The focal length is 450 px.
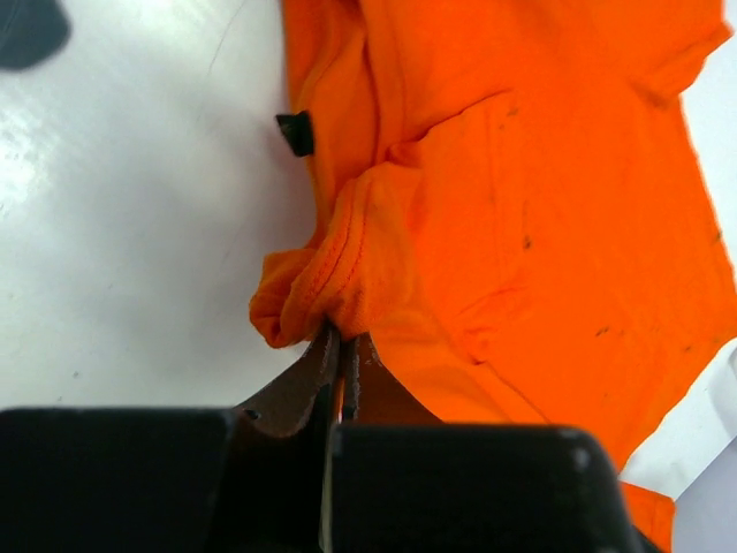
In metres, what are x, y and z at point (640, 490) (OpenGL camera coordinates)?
(0.303, -0.233, -0.492)

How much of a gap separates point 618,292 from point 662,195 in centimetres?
8.6

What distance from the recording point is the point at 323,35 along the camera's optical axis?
20.0 centimetres

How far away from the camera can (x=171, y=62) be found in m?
0.181

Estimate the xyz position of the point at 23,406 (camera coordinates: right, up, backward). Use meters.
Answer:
(-0.163, -0.060, -0.211)

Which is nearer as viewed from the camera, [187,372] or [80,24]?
[80,24]

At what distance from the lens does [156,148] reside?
0.192 metres

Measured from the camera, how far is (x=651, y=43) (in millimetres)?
283

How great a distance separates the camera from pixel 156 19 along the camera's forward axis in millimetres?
173

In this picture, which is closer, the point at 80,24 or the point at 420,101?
the point at 80,24

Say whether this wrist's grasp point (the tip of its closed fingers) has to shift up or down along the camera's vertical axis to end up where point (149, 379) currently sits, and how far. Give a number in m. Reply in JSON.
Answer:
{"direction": "down", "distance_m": 0.035}

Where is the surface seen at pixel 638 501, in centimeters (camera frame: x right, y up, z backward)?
(29.6, -24.2, -48.5)

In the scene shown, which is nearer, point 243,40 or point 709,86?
point 243,40

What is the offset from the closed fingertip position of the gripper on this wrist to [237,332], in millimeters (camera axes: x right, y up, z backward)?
(-64, -11, -96)

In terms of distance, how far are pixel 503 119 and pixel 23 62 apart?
22.7 centimetres

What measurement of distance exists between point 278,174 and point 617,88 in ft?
0.758

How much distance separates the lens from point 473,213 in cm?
27.6

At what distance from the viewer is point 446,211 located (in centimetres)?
26.6

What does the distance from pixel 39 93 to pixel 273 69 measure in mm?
90

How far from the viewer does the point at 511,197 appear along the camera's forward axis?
0.937 ft

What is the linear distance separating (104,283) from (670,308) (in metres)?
0.477

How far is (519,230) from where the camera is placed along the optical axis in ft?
0.985

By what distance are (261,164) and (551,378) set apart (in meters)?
0.308

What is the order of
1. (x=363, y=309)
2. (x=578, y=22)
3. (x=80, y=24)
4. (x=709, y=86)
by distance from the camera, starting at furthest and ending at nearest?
(x=709, y=86), (x=578, y=22), (x=80, y=24), (x=363, y=309)

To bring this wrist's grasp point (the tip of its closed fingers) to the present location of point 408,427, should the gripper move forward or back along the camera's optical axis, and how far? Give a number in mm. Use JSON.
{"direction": "back", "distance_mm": 116}

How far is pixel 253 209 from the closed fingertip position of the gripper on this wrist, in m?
0.102

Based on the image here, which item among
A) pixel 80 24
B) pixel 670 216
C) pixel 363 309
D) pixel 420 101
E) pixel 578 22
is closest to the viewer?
pixel 363 309
